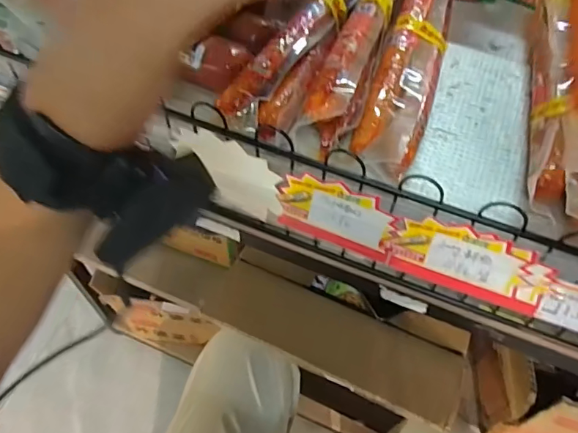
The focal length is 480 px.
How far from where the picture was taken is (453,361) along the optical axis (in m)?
0.622

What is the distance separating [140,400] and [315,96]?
38.72 inches

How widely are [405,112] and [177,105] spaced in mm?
212

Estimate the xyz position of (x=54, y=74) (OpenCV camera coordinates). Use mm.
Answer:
(-100, -61, 203)

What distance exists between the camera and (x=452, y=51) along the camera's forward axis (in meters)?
0.516

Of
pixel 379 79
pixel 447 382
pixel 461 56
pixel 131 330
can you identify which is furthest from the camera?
pixel 131 330

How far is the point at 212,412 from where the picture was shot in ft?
1.928

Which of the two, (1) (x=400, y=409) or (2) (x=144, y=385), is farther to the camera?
(2) (x=144, y=385)

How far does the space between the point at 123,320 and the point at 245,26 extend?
0.801 m

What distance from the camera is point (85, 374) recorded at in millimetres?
1240

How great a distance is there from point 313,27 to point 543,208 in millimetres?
259

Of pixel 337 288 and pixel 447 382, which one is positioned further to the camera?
pixel 337 288

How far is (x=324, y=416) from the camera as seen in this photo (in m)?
1.071

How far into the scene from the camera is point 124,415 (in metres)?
1.107

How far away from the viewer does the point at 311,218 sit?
0.407 metres

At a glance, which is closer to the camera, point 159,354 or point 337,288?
point 337,288

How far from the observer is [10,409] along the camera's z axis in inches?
44.61

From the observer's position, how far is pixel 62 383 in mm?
1214

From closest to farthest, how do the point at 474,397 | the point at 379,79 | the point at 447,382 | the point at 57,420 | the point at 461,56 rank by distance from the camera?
the point at 379,79, the point at 461,56, the point at 447,382, the point at 474,397, the point at 57,420

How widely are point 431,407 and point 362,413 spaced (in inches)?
12.46

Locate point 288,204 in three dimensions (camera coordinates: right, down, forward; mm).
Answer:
(-1, -10, 407)

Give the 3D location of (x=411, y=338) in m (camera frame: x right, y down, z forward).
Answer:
(0.161, 0.161, 0.627)
